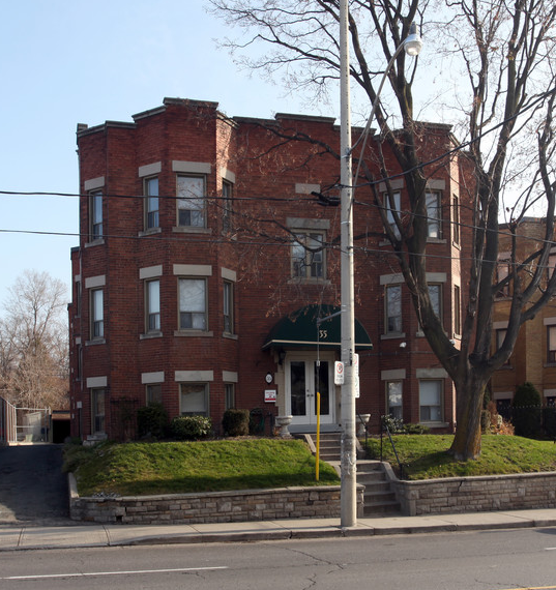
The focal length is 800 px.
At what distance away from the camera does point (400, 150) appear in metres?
21.6

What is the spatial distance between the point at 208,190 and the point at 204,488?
9.87m

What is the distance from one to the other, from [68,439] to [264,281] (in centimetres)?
956

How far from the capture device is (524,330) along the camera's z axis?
3670 centimetres

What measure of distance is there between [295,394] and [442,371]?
5.05 meters

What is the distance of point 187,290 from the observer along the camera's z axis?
24262mm

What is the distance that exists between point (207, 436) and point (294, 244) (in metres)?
6.30

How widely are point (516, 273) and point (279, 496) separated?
830cm

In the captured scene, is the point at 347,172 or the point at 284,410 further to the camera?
the point at 284,410

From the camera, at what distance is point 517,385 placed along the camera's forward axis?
3719 centimetres

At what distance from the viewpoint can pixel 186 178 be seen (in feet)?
80.1

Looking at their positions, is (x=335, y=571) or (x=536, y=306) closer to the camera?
(x=335, y=571)

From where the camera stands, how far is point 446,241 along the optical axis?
26944mm

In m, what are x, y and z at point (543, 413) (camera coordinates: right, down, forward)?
(11.10, 4.96, 33.61)

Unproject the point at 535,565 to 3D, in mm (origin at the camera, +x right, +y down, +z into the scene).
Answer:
(3686, 3871, 11502)

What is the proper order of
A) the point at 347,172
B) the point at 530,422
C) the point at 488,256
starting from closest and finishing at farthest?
the point at 347,172, the point at 488,256, the point at 530,422

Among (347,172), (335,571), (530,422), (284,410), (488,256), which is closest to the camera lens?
(335,571)

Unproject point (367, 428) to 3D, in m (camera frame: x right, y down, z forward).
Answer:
(2.86, 4.28, 25.78)

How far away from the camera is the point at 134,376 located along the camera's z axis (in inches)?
958

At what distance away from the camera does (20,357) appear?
246ft

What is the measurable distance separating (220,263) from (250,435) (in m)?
5.25

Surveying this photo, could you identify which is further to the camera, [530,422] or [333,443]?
[530,422]

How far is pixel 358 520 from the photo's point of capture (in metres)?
17.6
